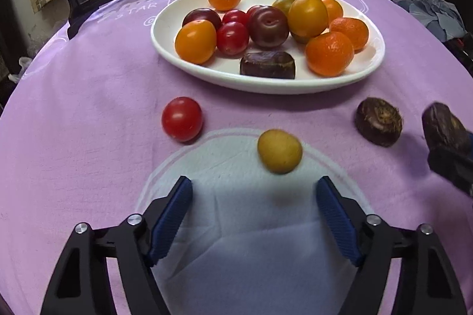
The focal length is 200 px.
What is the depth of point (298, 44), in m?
0.193
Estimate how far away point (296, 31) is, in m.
0.161
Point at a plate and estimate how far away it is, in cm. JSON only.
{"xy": [221, 75], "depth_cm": 12.1}
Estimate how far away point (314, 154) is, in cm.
13.1
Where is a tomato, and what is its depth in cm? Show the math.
Location: (183, 120)
Opposite edges: (167, 103), (198, 134)
Apparent span = √((198 - 167)² + (134 - 103)²) = 44 px
True span ≈ 2.9 cm
Distance = focal length · true span / apparent span = 200 · 2.9 / 44 = 13.2 cm
